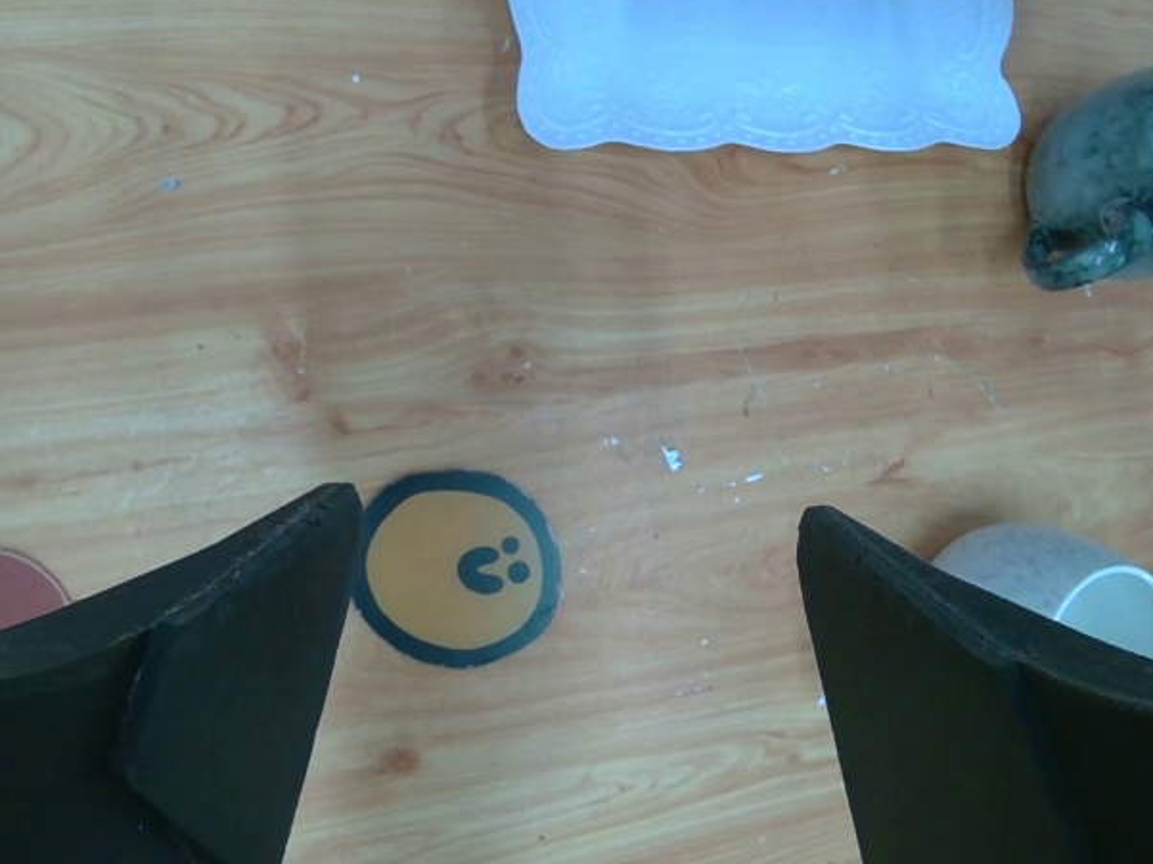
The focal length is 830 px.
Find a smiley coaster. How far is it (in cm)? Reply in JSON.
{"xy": [456, 596], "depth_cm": 34.7}
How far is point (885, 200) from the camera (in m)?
0.401
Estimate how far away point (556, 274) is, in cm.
35.7
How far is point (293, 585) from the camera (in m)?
0.116
